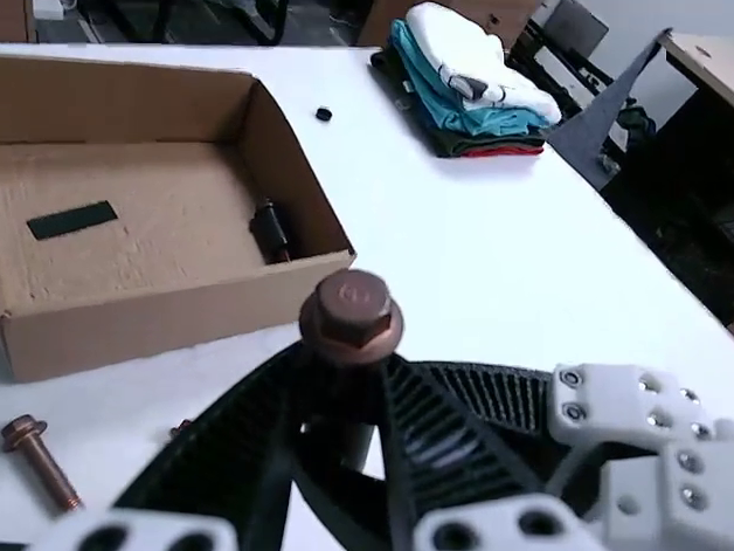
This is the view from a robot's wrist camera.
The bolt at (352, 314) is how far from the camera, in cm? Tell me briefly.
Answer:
In this image, the depth of the bolt at (352, 314) is roughly 11.1 cm.
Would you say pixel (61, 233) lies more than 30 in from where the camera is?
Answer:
nope
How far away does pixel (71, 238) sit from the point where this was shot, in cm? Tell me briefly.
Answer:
From the lens, pixel (71, 238) is about 33.5 cm away.
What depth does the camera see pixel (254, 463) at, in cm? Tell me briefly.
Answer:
The depth of pixel (254, 463) is 9.1 cm.
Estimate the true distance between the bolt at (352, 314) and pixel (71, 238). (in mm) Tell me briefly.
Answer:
A straight line from the bolt at (352, 314) to pixel (71, 238) would be 291 mm long.
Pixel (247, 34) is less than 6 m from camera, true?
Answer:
yep
